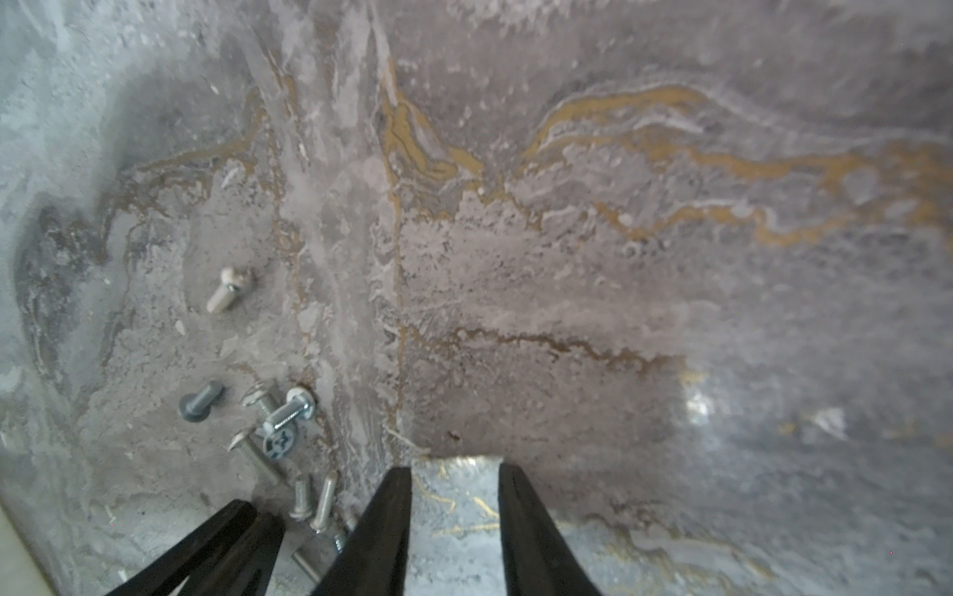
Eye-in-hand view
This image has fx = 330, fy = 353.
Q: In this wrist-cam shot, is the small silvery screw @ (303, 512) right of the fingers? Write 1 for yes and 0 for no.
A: 0
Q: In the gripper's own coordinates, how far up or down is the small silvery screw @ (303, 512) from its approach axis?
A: Down by 4.0 cm
